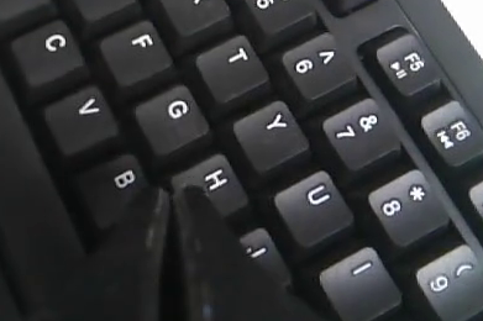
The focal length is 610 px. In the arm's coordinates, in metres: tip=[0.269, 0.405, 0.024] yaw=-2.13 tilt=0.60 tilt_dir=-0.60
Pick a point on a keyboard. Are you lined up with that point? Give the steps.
Keyboard: at (77, 12)
Going straight down, the gripper lands at: (165, 260)
Offset right in the image ≈ -0.022 m
Offset up in the image ≈ 0.058 m
Image right, in the arm's axes = (cos(yaw), sin(yaw)) = (cos(-2.13), sin(-2.13)) = (-0.531, -0.848)
Image up, in the arm's axes = (-sin(yaw), cos(yaw)) = (0.848, -0.531)
Move = offset right × image right + offset up × image up = -0.022 × (-0.531, -0.848) + 0.058 × (0.848, -0.531) = (0.061, -0.012) m
Target = tip + move = (0.269, 0.405) + (0.061, -0.012) = (0.330, 0.393) m
Length of the move = √(0.061² + (-0.012)²) = 0.062 m
Lined up (within 0.02 m)? 0.062 ≥ 0.02, so no
